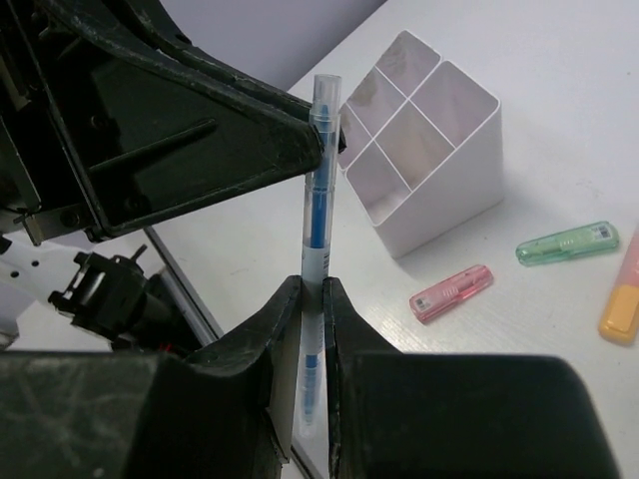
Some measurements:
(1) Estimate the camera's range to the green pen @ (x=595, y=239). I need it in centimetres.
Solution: 35.2 centimetres
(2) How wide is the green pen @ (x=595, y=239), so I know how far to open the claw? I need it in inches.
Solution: 1.0 inches
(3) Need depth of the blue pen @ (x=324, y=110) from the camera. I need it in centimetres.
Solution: 12.0 centimetres
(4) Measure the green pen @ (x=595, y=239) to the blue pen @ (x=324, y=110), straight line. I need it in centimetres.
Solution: 33.9 centimetres
